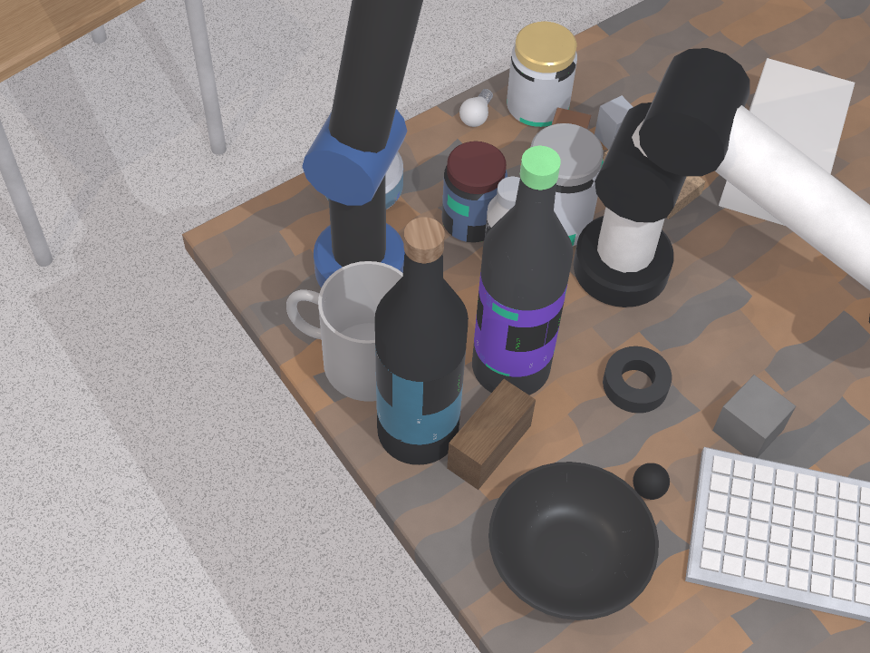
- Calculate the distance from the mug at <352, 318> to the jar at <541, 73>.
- about 0.33 m
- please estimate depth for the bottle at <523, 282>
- about 1.06 m
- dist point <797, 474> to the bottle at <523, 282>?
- about 0.32 m
